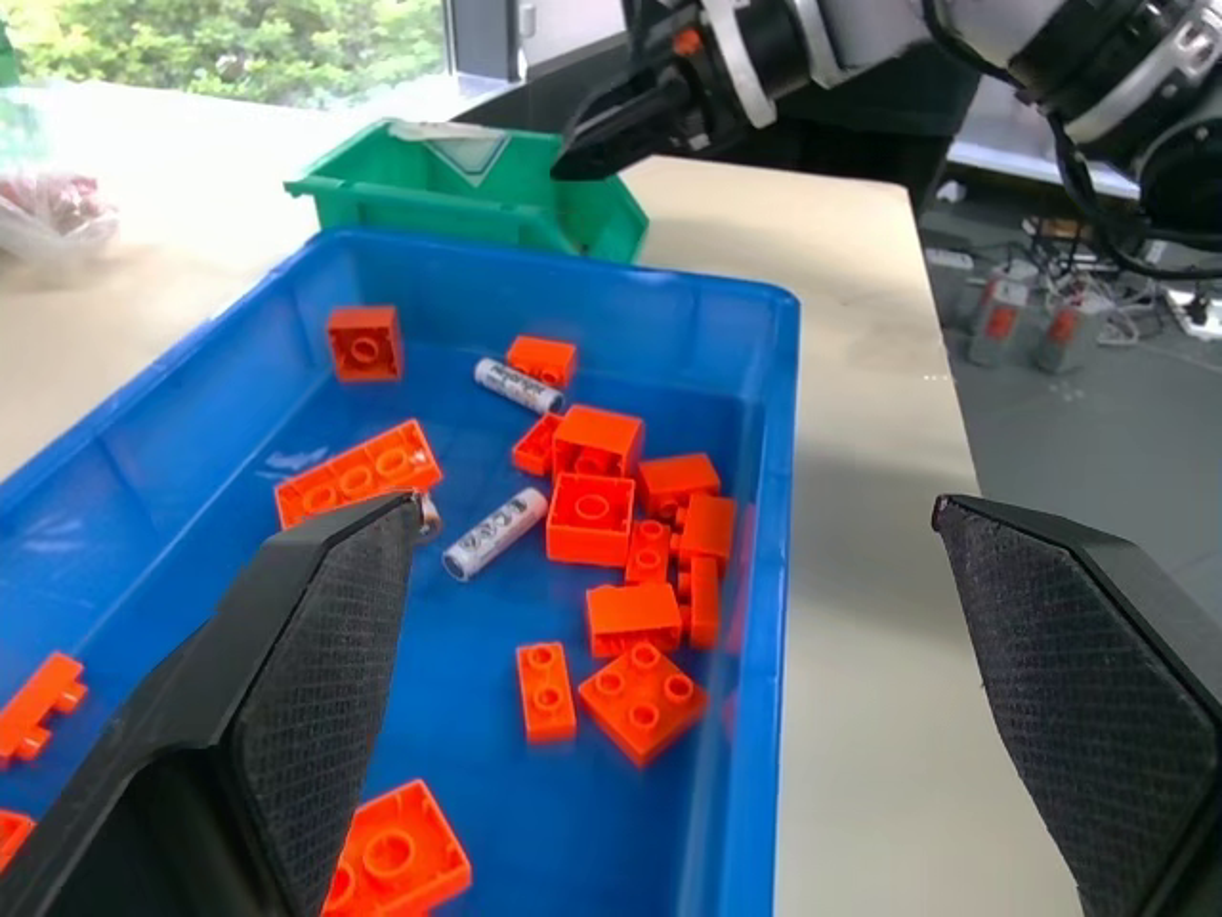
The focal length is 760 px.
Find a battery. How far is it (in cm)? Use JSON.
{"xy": [489, 539], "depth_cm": 27.0}
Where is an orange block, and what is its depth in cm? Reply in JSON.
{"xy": [642, 702], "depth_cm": 22.0}
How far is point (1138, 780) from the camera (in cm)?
6.3
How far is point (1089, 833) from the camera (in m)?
0.068
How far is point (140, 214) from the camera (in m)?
0.502
